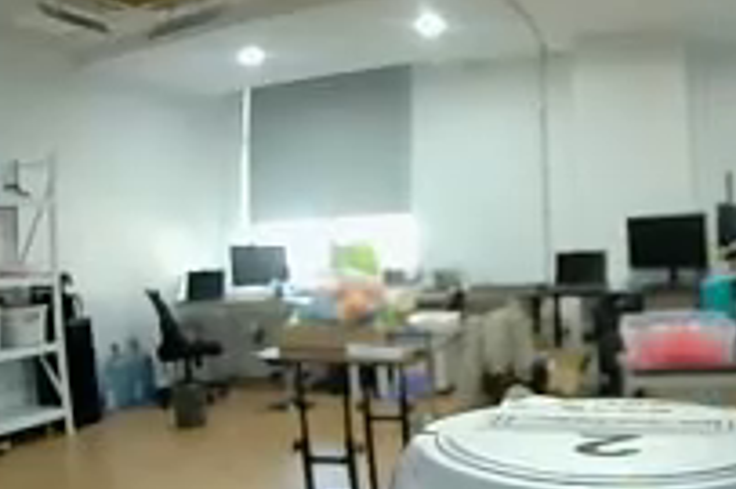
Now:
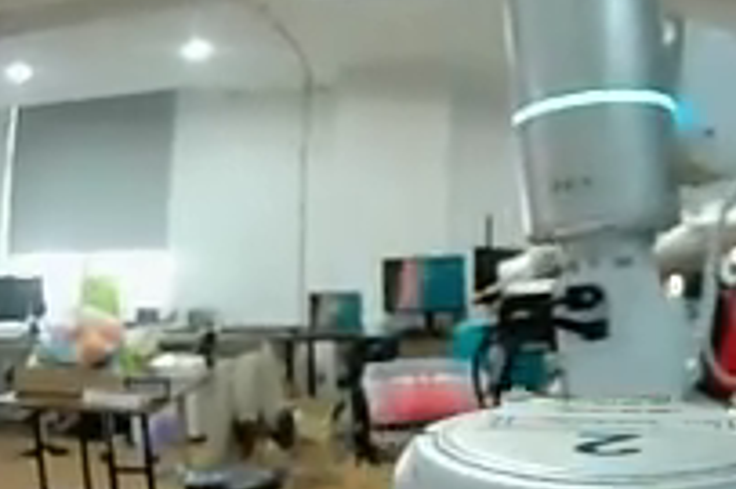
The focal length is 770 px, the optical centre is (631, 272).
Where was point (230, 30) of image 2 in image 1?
[461, 6]
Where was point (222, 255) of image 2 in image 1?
[466, 217]
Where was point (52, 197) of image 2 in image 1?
[292, 169]
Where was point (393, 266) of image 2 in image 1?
[636, 224]
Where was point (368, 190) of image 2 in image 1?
[608, 150]
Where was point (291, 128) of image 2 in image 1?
[529, 94]
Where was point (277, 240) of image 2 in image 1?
[520, 202]
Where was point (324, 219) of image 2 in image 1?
[567, 179]
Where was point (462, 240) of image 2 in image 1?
[705, 198]
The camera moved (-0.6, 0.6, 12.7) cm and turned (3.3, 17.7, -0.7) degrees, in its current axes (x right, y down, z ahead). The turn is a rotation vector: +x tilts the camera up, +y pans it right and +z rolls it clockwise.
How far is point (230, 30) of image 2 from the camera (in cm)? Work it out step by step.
Match in image 1: (461, 6)
Lens distortion: too large to triangulate
Estimated depth: about 381.1 cm
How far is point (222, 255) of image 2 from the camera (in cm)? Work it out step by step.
Match in image 1: (466, 217)
Lens distortion: too large to triangulate
Estimated depth: about 431.9 cm
